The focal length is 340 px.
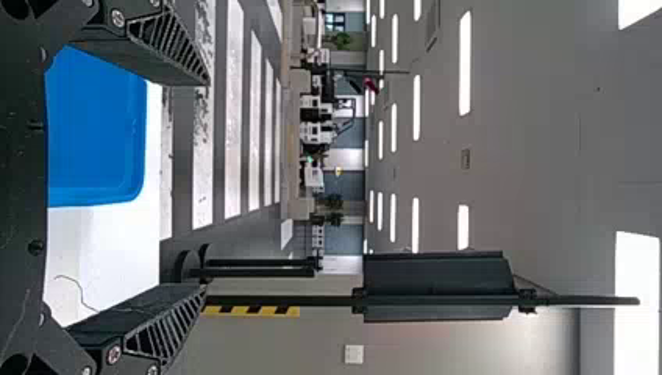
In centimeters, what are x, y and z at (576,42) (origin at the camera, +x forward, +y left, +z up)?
(230.5, -168.6, 98.4)

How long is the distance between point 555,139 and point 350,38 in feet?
29.860

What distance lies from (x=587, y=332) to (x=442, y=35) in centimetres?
425.5

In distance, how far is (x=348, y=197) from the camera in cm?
1159.1

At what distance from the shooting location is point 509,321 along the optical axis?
2190mm

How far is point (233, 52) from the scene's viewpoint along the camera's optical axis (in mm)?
3255

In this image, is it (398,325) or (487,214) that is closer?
(398,325)

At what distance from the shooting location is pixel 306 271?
2258 mm

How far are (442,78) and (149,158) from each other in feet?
16.824

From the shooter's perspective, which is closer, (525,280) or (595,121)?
(595,121)

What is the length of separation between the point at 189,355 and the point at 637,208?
109.32 inches

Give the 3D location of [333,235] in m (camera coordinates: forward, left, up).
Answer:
(11.718, -0.049, -1.714)

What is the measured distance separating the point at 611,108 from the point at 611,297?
3.876 ft

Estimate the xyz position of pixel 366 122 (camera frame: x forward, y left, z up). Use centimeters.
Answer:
(1126.4, -113.7, 209.8)

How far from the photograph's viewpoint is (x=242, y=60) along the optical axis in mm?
3577

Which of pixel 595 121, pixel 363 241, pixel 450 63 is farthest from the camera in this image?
pixel 363 241

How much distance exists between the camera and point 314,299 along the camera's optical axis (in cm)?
150.6

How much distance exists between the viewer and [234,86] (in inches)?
131.05

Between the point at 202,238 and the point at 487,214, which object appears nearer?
the point at 202,238

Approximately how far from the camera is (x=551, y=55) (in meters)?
2.560

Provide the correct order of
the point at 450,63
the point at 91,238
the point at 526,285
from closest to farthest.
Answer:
the point at 91,238
the point at 526,285
the point at 450,63

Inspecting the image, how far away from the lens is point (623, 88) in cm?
193.2

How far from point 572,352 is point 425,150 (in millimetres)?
4037
